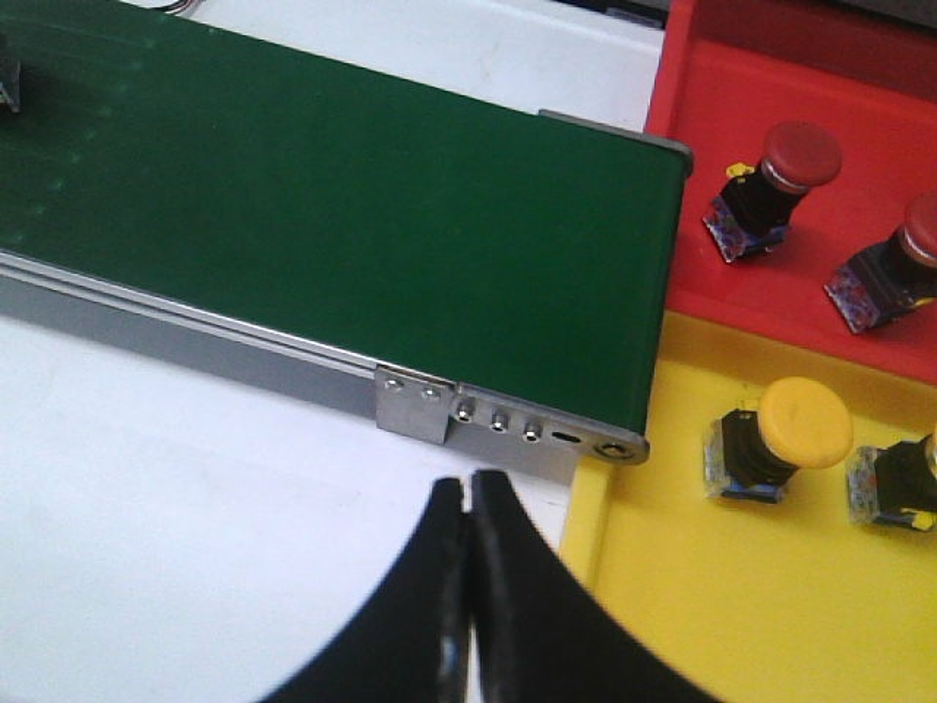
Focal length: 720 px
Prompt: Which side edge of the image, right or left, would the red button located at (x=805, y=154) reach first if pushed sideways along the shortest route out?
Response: right

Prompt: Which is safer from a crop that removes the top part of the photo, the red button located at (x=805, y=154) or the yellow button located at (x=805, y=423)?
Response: the yellow button

